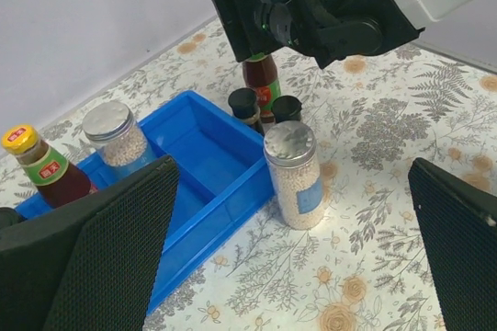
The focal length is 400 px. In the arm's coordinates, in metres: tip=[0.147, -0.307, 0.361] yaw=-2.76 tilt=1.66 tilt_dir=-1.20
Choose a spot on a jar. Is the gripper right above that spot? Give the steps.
Jar: at (288, 142)
Spot straight below the gripper: below the image
Gap right in the image ≈ -0.029 m
Gap up in the image ≈ 0.191 m
Image right, in the arm's axes = (cos(yaw), sin(yaw)) = (cos(-2.76), sin(-2.76)) = (-0.928, -0.372)
Image up, in the arm's axes = (-sin(yaw), cos(yaw)) = (0.372, -0.928)
Move = gap right · image right + gap up · image up = -0.029 · (-0.928, -0.372) + 0.191 · (0.372, -0.928) = (0.098, -0.166) m
New position = tip + move = (0.147, -0.307) + (0.098, -0.166) = (0.245, -0.473) m
Length of the move = √(0.098² + (-0.166)²) = 0.193 m
Lined up (within 0.02 m)? 0.193 ≥ 0.02, so no
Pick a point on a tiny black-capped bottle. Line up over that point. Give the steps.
Tiny black-capped bottle: at (286, 108)
Spot straight below the gripper: below the image
Gap right in the image ≈ -0.039 m
Gap up in the image ≈ 0.290 m
Image right, in the arm's axes = (cos(yaw), sin(yaw)) = (cos(-2.76), sin(-2.76)) = (-0.928, -0.372)
Image up, in the arm's axes = (-sin(yaw), cos(yaw)) = (0.372, -0.928)
Move = gap right · image right + gap up · image up = -0.039 · (-0.928, -0.372) + 0.290 · (0.372, -0.928) = (0.144, -0.255) m
New position = tip + move = (0.147, -0.307) + (0.144, -0.255) = (0.291, -0.562) m
Length of the move = √(0.144² + (-0.255)²) = 0.293 m
Lined up before moving (within 0.02 m)? 0.293 ≥ 0.02, so no
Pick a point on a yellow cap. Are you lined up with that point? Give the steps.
Yellow cap: at (21, 138)
Spot straight below the gripper: below the image
Gap right in the image ≈ -0.304 m
Gap up in the image ≈ 0.178 m
Image right, in the arm's axes = (cos(yaw), sin(yaw)) = (cos(-2.76), sin(-2.76)) = (-0.928, -0.372)
Image up, in the arm's axes = (-sin(yaw), cos(yaw)) = (0.372, -0.928)
Move = gap right · image right + gap up · image up = -0.304 · (-0.928, -0.372) + 0.178 · (0.372, -0.928) = (0.348, -0.052) m
New position = tip + move = (0.147, -0.307) + (0.348, -0.052) = (0.495, -0.359) m
Length of the move = √(0.348² + (-0.052)²) = 0.352 m
Lined up (within 0.02 m)? 0.352 ≥ 0.02, so no
